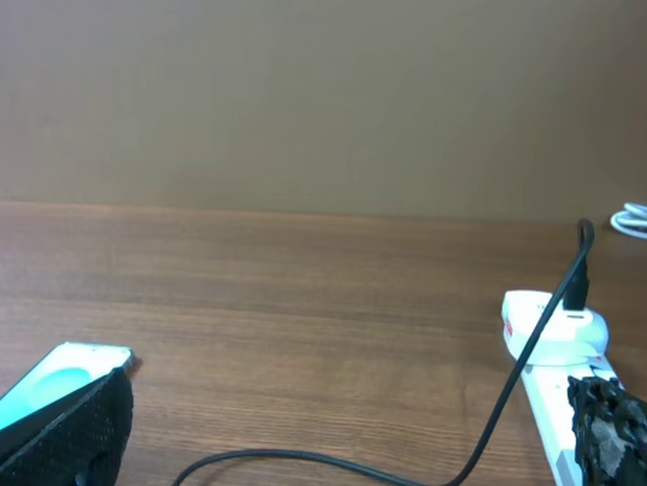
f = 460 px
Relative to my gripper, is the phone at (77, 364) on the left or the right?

left

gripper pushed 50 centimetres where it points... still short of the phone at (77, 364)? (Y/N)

N

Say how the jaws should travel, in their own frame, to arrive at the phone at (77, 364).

left 21.7 centimetres, then down 17.2 centimetres, then forward 20.6 centimetres

